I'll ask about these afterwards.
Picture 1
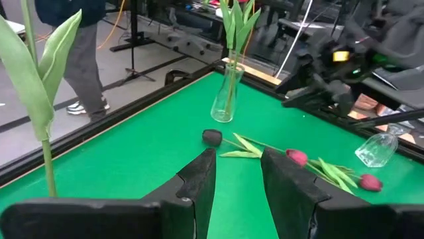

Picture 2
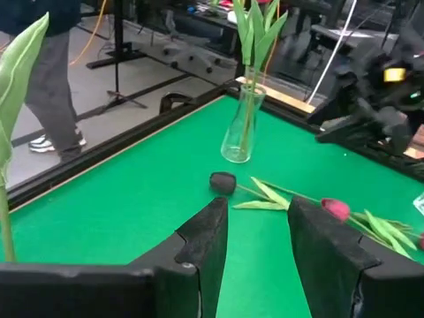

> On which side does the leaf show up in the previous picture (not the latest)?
left
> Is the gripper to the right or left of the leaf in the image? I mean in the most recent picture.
right
